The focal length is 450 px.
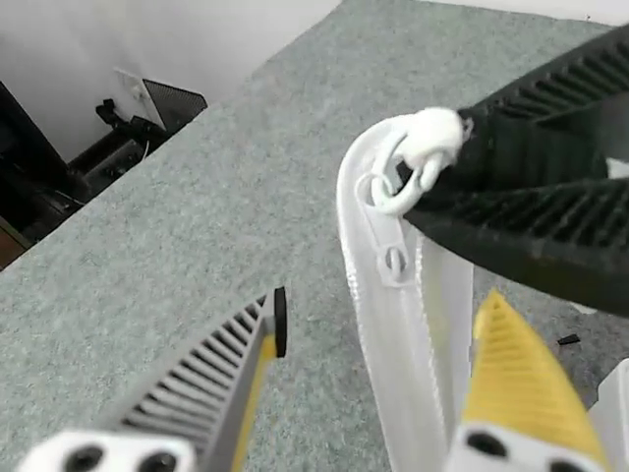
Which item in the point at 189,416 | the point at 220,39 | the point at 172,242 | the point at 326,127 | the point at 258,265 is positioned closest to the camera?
the point at 189,416

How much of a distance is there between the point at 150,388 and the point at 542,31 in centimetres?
71.2

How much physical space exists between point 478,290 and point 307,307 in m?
0.144

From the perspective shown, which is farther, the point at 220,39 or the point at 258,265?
the point at 220,39

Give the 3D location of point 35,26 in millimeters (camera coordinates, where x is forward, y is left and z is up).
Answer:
(1371, 821, 626)

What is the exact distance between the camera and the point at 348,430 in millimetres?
317

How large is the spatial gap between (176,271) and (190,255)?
24 mm

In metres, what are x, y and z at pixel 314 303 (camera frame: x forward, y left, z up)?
(0.397, -0.010, -0.065)

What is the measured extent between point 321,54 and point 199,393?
0.696m

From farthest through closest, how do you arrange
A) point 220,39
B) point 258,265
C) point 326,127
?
point 220,39 → point 326,127 → point 258,265

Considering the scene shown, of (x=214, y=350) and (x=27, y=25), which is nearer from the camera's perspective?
(x=214, y=350)

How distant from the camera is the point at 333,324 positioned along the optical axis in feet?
1.240

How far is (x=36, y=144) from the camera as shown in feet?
4.847

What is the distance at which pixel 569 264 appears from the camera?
9.3cm

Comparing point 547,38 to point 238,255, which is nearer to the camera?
point 238,255

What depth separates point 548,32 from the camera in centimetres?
61.5

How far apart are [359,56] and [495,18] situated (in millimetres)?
211

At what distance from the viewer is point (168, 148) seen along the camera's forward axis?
0.622 metres

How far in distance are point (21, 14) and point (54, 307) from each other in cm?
128.2

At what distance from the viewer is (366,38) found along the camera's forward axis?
71.8cm

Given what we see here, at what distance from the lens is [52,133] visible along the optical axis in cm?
156.0

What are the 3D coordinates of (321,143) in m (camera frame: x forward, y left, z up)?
(0.558, -0.023, 0.109)

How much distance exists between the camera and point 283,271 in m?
0.429
